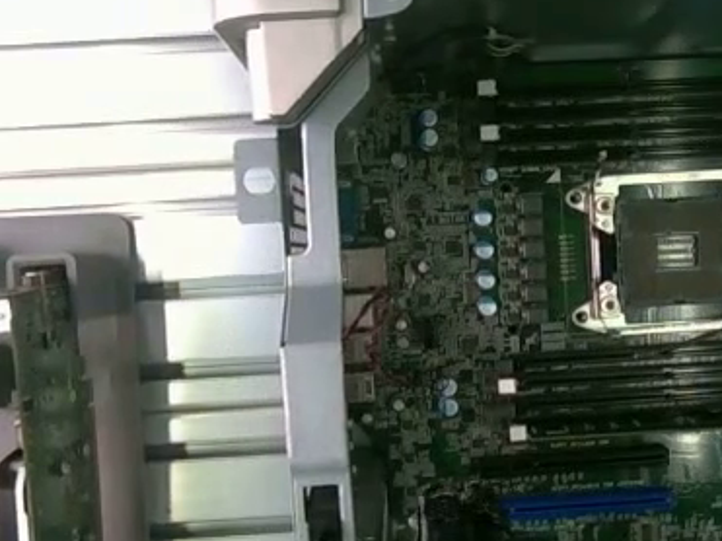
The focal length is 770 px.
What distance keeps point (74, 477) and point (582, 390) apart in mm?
231

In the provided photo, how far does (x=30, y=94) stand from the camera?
387mm

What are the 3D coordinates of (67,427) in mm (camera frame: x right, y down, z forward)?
(-124, 67, 335)

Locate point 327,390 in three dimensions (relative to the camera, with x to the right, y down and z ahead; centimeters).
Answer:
(-0.9, 3.3, 21.1)

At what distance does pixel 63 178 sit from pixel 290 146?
0.20 meters

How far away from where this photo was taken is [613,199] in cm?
35.0

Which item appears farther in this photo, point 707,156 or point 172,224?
point 172,224

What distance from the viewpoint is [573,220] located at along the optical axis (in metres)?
0.35

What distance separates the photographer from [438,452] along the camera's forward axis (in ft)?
1.18

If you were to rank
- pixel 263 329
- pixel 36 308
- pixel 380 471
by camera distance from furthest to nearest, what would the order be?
pixel 263 329 > pixel 380 471 > pixel 36 308

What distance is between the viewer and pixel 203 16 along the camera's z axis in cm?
38.1

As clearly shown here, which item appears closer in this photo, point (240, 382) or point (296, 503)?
point (296, 503)

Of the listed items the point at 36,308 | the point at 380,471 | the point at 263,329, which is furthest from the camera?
the point at 263,329

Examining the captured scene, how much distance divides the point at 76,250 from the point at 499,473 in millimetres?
229

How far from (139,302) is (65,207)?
5.9cm

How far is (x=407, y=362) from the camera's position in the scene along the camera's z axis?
35.7cm

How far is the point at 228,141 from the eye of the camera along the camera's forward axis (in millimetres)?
381

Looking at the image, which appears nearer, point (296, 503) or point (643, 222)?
point (296, 503)

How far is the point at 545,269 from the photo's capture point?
35.3 centimetres

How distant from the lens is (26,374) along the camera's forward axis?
1.003 feet

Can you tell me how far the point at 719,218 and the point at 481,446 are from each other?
0.15m

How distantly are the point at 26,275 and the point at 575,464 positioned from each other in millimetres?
256

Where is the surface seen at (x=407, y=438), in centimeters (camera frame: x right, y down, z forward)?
(2.2, 8.0, 36.0)
